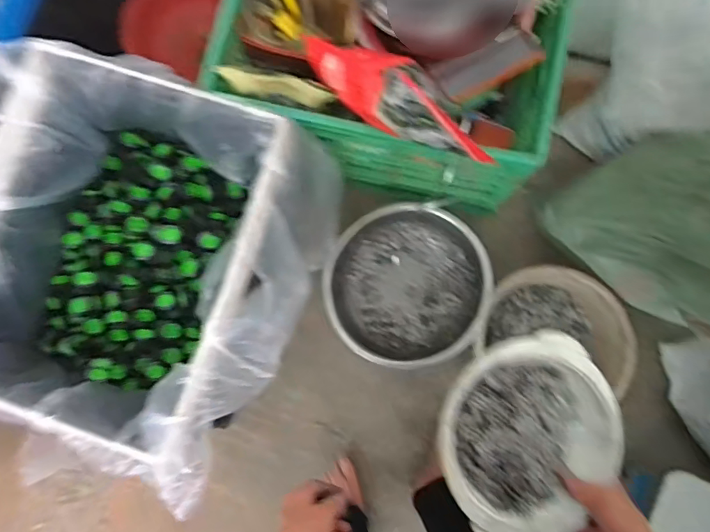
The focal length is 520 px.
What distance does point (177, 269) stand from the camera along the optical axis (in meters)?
1.111

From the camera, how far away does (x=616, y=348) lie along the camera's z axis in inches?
44.20

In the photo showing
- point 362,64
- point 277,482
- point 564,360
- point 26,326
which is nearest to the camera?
point 564,360

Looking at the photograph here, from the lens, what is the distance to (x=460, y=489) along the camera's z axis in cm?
57.2

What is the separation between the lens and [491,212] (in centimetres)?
118.3

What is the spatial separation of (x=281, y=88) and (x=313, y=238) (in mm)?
311

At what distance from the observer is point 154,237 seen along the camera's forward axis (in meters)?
1.124

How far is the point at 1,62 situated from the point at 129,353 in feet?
1.982

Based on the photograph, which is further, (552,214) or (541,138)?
(552,214)

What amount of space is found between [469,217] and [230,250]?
0.643 metres

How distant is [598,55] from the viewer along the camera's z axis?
114.3 centimetres

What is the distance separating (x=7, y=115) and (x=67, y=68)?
0.137m

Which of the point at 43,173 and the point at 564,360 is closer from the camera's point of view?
the point at 564,360

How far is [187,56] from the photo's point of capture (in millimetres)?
1367

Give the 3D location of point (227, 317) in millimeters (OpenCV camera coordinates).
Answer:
(-218, 89, 897)

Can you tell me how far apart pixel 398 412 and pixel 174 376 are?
0.523 meters

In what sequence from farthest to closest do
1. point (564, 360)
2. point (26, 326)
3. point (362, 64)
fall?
point (26, 326) > point (362, 64) > point (564, 360)

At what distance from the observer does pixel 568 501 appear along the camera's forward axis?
0.585 metres

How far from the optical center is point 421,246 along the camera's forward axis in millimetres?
1260

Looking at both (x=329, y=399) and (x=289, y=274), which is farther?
(x=329, y=399)

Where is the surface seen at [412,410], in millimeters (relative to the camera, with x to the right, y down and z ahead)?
(127, 323, 1170)

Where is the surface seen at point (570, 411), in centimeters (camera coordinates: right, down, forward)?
(25.1, 16.9, 61.0)

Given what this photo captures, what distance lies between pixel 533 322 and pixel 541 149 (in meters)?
0.443
